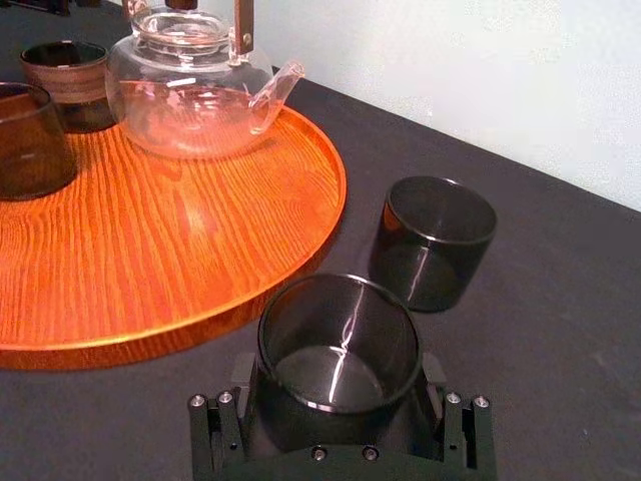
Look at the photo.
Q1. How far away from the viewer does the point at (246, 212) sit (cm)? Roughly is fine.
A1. Depth: 30cm.

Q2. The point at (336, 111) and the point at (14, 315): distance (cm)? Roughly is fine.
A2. Approximately 36cm.

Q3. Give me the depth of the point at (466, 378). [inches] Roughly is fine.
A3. Close to 8in.

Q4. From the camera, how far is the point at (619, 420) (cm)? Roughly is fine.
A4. 20cm, roughly.

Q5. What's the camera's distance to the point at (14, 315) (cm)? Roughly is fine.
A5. Maybe 21cm.

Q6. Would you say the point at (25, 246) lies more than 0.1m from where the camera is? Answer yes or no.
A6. Yes

